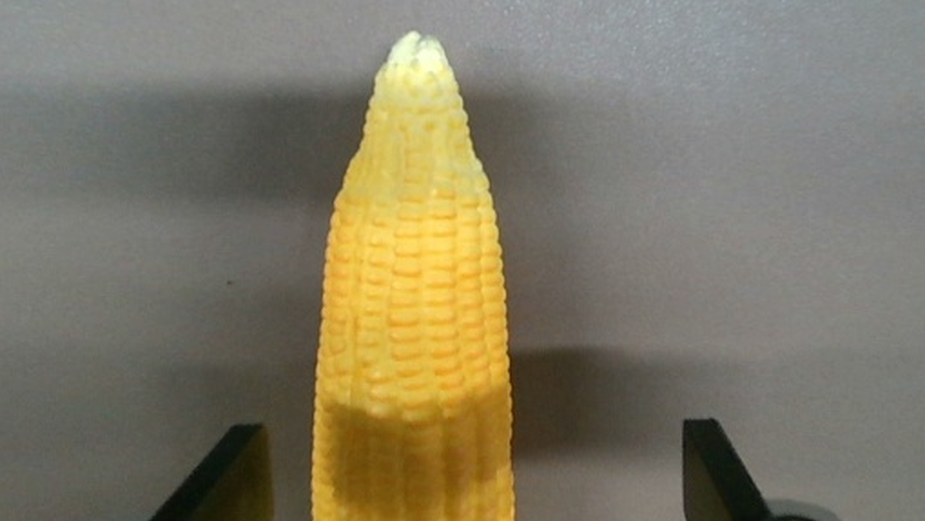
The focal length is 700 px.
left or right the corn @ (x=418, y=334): Left.
